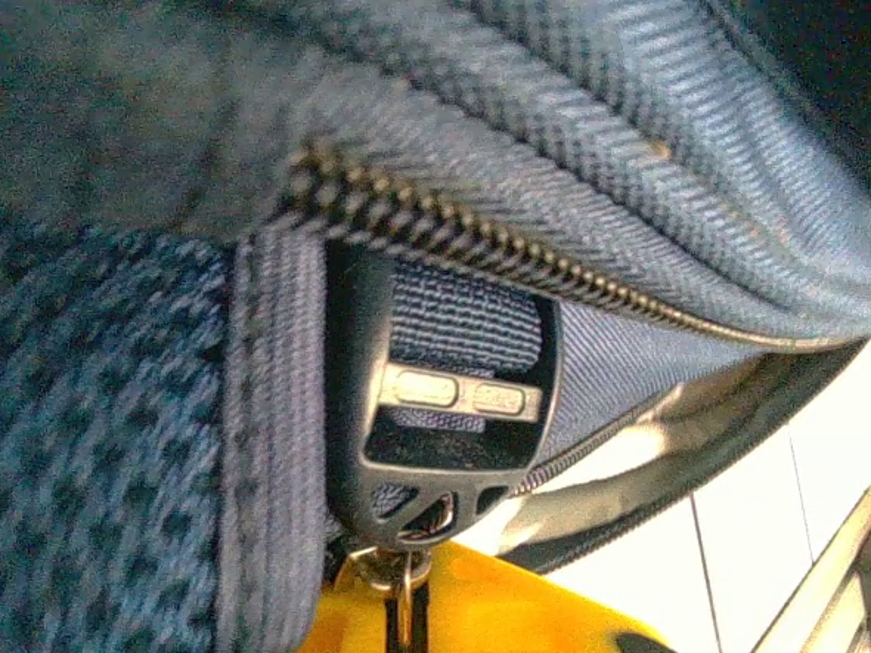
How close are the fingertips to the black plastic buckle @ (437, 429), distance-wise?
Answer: 3.2 cm
